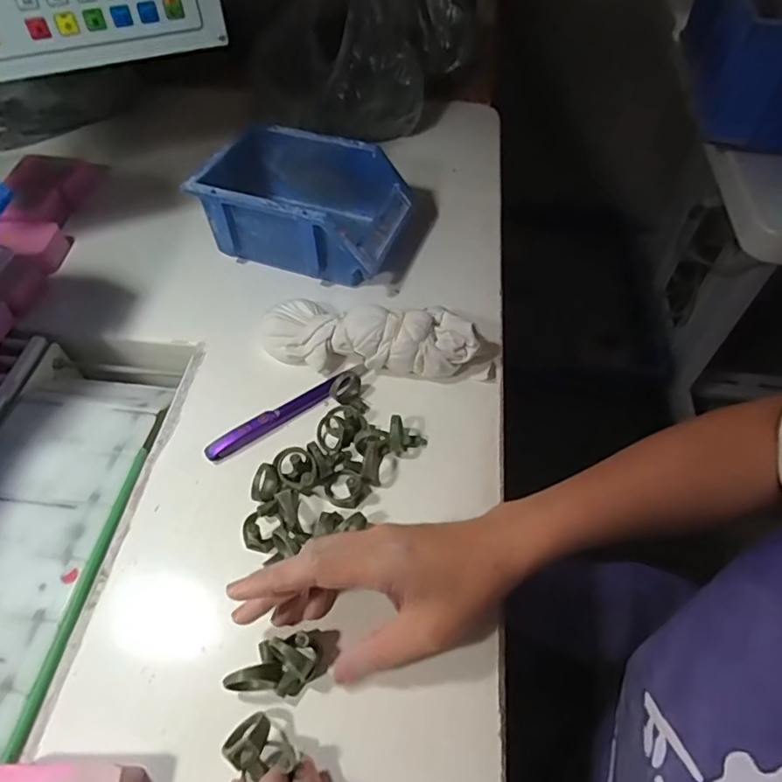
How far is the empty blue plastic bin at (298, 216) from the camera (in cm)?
51.5
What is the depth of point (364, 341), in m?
0.423
